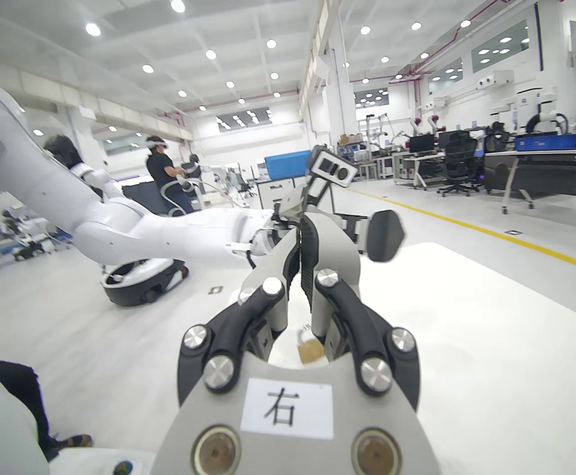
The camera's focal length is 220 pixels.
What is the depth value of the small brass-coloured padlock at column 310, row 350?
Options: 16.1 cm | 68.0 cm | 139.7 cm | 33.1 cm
33.1 cm

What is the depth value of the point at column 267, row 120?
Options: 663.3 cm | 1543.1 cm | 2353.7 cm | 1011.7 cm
663.3 cm

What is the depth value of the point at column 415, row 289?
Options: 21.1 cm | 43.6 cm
43.6 cm

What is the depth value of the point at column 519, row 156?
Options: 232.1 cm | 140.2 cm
232.1 cm

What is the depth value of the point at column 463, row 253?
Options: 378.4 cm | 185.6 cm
185.6 cm

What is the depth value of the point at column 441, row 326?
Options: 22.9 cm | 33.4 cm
33.4 cm

